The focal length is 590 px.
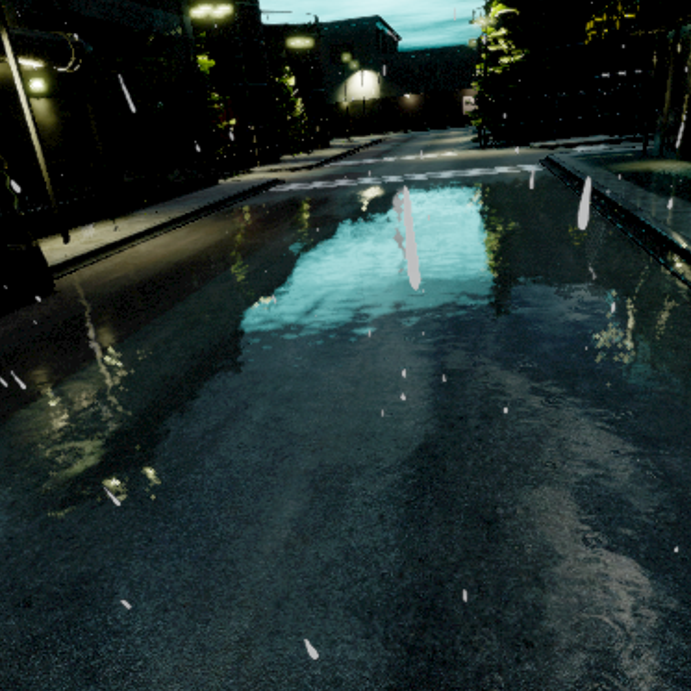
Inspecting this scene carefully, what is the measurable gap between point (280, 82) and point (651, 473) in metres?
65.0

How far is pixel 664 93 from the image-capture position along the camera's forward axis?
27802 mm

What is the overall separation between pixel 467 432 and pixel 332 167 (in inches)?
1610

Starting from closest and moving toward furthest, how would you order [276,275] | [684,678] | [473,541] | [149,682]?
[684,678], [149,682], [473,541], [276,275]

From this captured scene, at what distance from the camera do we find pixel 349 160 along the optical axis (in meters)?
50.8

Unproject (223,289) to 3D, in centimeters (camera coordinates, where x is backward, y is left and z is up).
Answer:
(-1343, 272, 116)

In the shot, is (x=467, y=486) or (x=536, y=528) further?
(x=467, y=486)

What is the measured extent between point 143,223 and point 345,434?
19.4 m

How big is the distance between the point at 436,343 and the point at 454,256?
5859 millimetres

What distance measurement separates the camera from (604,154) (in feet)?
103

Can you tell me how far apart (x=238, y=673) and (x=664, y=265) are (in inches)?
446

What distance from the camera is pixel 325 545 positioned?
15.6 feet

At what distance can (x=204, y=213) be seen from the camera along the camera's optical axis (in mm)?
25975

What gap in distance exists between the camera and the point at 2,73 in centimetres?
2098

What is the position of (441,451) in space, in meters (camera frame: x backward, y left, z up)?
(-6.04, -0.99, -1.11)

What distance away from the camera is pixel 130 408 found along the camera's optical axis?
25.5 feet

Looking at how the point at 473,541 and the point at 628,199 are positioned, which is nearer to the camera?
the point at 473,541

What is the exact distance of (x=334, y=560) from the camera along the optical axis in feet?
15.0

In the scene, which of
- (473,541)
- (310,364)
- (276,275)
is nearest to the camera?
(473,541)

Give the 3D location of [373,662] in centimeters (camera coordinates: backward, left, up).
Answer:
(-361, -18, -206)

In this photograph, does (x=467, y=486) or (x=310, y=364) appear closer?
(x=467, y=486)

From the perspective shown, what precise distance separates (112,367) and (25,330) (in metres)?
3.68

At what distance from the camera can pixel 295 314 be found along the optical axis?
11.2 metres
